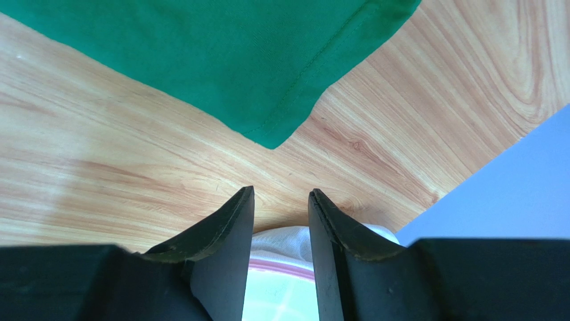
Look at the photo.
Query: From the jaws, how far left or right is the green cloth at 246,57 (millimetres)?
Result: left by 17
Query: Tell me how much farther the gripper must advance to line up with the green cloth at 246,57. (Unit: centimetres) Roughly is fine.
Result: 5
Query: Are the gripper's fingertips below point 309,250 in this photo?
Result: no
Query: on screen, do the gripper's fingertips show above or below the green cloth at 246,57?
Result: below
